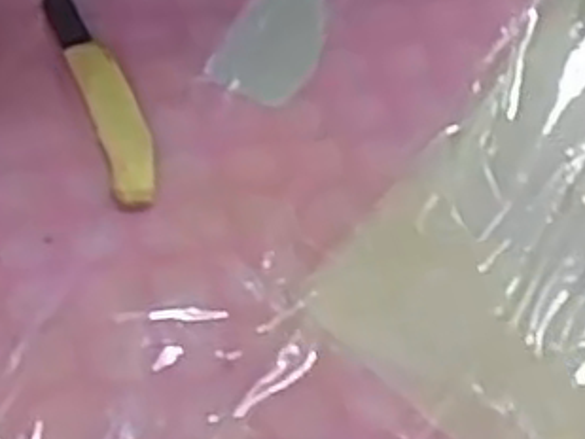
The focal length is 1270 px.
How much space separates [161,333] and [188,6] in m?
0.100

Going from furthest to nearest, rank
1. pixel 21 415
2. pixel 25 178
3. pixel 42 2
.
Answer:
pixel 42 2, pixel 25 178, pixel 21 415

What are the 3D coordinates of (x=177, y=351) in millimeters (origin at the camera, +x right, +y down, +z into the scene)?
(-25, 28, 273)

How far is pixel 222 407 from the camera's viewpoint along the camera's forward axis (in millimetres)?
267

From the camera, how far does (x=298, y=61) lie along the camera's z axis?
0.332 m

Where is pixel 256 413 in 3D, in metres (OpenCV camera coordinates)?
(-0.008, 0.041, 0.267)

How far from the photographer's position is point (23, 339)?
0.880ft

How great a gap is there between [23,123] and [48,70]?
0.017m

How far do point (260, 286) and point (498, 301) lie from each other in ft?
0.183

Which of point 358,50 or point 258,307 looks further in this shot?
point 358,50

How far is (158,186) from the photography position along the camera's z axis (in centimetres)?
29.7

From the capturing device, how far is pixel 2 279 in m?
0.277

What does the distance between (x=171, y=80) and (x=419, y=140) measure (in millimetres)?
64

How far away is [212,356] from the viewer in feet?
0.901

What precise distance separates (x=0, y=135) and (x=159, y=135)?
3.8 centimetres

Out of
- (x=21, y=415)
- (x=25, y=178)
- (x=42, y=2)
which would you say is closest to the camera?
(x=21, y=415)

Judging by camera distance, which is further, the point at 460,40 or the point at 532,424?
the point at 460,40

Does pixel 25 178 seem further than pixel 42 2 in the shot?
No

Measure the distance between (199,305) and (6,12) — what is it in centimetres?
9.8

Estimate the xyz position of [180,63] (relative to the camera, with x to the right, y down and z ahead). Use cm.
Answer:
(-2.8, -4.0, 32.4)

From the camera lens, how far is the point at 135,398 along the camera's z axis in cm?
26.5

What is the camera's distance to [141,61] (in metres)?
0.323

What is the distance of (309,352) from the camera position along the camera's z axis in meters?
0.278
